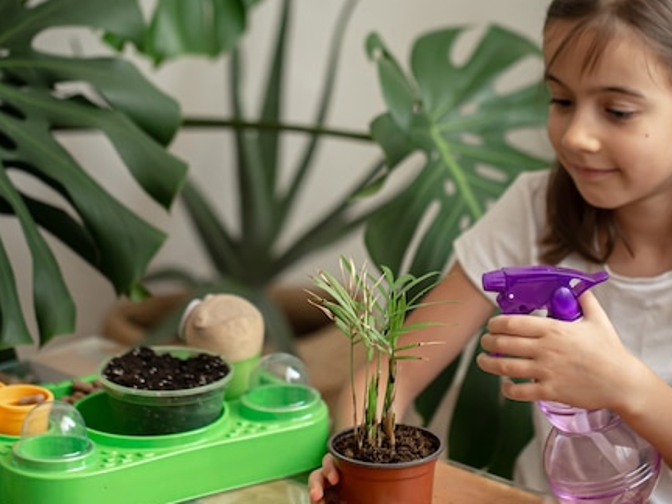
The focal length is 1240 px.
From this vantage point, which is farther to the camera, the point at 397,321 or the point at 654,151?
the point at 654,151

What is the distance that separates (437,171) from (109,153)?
1182mm

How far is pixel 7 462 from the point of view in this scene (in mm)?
1189

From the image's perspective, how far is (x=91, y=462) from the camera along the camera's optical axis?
1.18 meters

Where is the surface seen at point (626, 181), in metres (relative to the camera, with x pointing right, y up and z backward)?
(0.32, 0.08, -1.37)

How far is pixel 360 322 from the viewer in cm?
108

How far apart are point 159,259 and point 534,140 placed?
3.08 ft

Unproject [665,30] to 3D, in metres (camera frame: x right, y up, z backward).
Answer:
(0.36, 0.24, -1.34)

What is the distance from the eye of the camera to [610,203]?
1393mm

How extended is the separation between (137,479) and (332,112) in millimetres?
1921

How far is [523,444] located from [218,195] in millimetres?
1551

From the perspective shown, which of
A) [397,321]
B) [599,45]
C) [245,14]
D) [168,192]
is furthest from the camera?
[245,14]

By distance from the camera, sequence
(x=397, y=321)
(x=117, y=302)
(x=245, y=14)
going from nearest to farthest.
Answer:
(x=397, y=321)
(x=245, y=14)
(x=117, y=302)

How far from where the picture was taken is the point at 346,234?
2.50 meters

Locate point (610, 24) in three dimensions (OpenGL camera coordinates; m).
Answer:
(0.30, 0.25, -1.34)

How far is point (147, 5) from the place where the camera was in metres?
2.80

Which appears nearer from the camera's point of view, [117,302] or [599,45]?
[599,45]

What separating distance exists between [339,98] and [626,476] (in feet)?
6.48

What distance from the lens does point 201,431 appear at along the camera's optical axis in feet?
4.07

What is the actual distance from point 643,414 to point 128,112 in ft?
2.66

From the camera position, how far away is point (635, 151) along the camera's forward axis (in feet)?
4.39

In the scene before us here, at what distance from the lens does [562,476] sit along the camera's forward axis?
1.16m

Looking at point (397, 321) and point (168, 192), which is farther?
point (168, 192)
